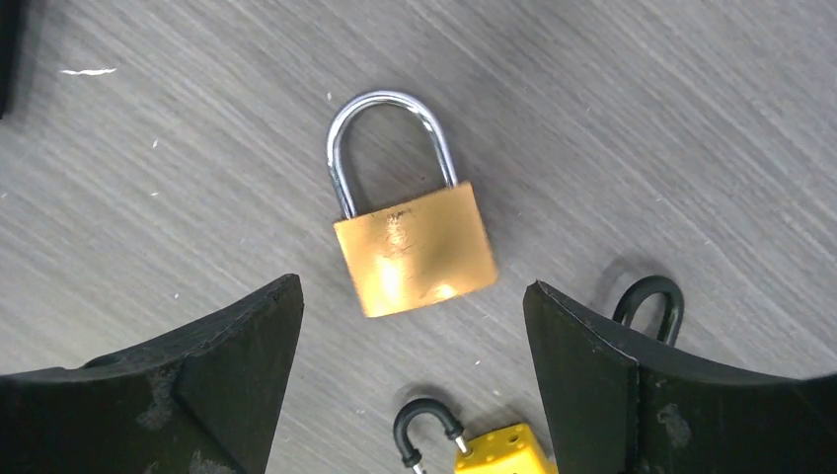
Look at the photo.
| end effector to the brass padlock at pixel (415, 252) axial | 3.6cm. |
| the yellow padlock at pixel (503, 449) offset from gripper (L/R) | Right by 4.6cm. |
